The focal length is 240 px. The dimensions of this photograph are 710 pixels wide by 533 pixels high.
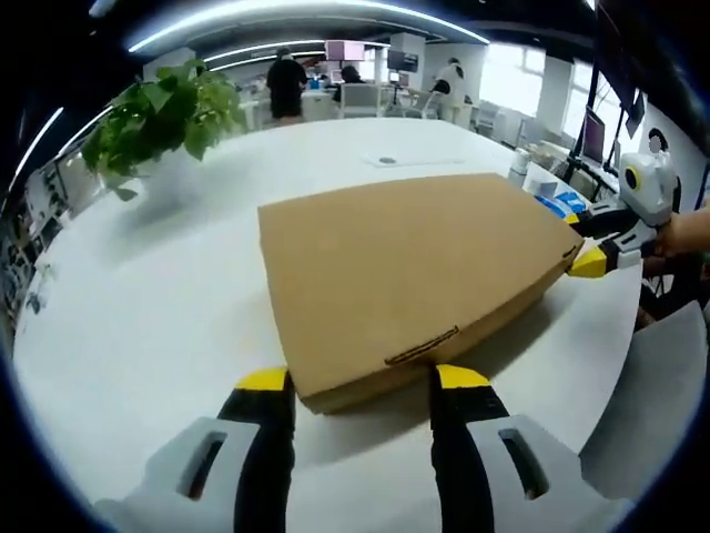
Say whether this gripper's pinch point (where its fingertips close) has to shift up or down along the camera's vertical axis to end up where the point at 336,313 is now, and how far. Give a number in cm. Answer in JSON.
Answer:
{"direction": "up", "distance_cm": 2.7}

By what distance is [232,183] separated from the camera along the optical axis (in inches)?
16.61

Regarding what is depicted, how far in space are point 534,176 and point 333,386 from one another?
814mm

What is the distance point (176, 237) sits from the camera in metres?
0.296

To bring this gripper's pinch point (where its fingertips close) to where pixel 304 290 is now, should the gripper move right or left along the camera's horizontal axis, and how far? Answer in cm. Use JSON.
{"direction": "left", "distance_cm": 2.8}

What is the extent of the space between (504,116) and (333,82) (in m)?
3.478

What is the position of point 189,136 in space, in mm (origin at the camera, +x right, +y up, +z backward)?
(-270, 199, -246)

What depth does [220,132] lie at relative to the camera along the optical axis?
0.387m

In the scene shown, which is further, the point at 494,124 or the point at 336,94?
the point at 494,124

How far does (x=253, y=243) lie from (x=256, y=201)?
121mm

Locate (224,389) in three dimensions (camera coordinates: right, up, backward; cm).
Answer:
(-11.8, -10.6, -15.3)

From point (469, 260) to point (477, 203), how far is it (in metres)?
0.081

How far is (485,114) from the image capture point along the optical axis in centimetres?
347.9

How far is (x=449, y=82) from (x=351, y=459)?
3972mm

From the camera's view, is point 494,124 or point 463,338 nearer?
point 463,338

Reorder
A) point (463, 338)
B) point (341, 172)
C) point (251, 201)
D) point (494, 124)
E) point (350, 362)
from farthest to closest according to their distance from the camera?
point (494, 124)
point (341, 172)
point (251, 201)
point (463, 338)
point (350, 362)

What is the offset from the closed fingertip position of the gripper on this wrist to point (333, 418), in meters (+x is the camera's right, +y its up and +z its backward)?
(-0.020, -0.065, -0.024)

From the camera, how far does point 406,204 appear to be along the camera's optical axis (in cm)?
17.5

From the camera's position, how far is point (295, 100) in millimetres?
2072

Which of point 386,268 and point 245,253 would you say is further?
point 245,253

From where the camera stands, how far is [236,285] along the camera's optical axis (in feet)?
0.767

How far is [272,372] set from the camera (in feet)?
0.317

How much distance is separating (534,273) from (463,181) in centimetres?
12.7

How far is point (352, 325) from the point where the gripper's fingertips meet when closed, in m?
0.031

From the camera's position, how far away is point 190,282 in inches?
9.13

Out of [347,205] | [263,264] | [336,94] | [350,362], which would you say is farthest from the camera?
[336,94]

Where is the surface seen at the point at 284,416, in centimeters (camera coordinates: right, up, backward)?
(-3.0, -5.7, -7.0)
